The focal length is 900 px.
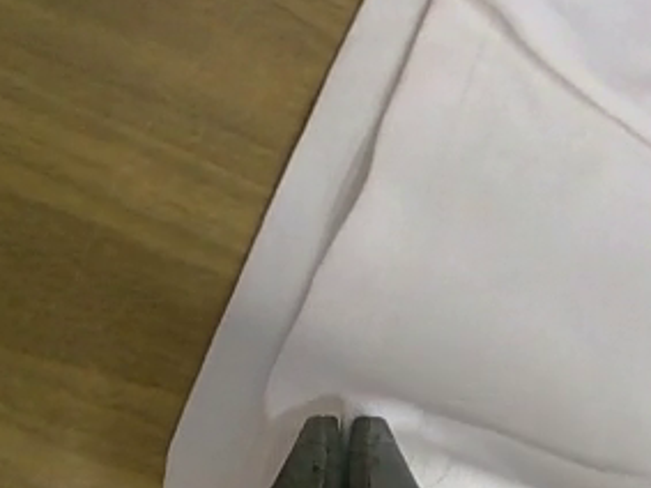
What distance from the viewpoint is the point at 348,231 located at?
23.9 centimetres

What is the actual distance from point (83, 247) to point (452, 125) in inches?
4.14

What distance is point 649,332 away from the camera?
27.2 centimetres

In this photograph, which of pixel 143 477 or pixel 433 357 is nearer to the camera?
pixel 143 477

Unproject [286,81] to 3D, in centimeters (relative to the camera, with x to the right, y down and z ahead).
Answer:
(-1.0, -4.1, 23.5)

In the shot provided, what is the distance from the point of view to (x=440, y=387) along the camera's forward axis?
0.246 m

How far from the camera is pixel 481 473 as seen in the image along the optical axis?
0.744ft

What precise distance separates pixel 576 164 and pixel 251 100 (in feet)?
0.330

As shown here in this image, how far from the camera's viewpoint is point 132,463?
0.697ft

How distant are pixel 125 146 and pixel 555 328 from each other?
0.132m

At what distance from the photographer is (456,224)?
251mm

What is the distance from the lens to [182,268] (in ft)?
0.725

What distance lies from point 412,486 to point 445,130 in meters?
0.157

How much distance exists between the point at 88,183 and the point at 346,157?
6.7cm

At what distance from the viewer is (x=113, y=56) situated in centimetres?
21.8

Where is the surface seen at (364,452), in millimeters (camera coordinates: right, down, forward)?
(5, 28, 121)

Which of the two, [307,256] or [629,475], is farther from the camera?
[629,475]

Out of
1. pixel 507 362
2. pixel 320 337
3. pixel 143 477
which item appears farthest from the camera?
pixel 507 362

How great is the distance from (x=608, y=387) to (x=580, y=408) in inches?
0.45

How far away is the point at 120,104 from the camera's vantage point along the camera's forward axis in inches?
8.59

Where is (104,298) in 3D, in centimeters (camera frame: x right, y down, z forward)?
(-5.2, 1.3, 21.3)

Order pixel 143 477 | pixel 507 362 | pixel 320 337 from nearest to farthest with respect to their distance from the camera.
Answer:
pixel 143 477 → pixel 320 337 → pixel 507 362

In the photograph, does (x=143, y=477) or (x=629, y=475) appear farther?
(x=629, y=475)
